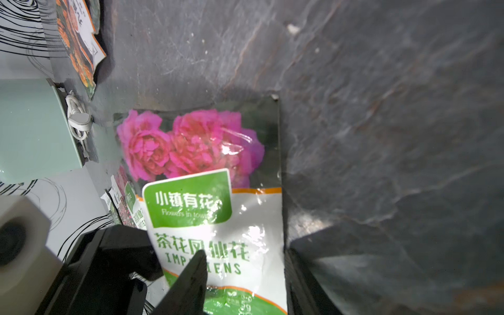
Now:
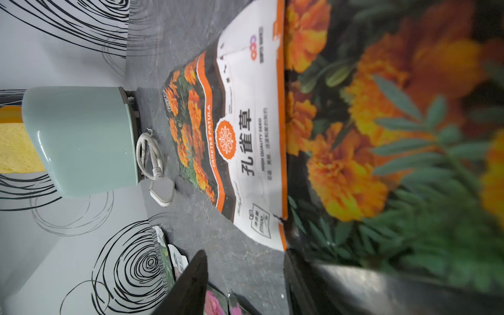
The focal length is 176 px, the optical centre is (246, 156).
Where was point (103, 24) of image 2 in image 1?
[21, 26]
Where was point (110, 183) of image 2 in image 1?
[51, 164]
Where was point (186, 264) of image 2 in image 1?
[115, 182]
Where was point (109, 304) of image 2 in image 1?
hidden
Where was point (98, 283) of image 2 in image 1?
hidden
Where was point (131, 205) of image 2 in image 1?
[86, 203]
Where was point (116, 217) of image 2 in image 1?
[72, 216]
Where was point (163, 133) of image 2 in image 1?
[76, 81]
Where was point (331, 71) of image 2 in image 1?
out of view
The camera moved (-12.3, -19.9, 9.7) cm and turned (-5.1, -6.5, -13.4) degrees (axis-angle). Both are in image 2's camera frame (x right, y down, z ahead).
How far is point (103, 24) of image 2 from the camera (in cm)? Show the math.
Match in image 1: (21, 26)
Lens distortion: small, but non-square pixels can throw off triangulation
Depth by eye ≈ 35.0 cm
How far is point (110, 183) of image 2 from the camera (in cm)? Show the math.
Match in image 1: (51, 164)
Lens distortion: small
With the camera's turn undone = (51, 164) rotated by (5.1, 6.5, 13.4) degrees = (94, 110)
Disparity in y = 110 − 183 = -73 px
Pixels from centre = 110 − 156 = -46 px
Depth = (focal length × move down − pixels from centre × move ahead) / disparity = (176 × (-19.9) − (-46) × 9.7) / (-73) = (-3502.4 − (-446.2)) / (-73) = -3056.2 / (-73) = 41.9 cm
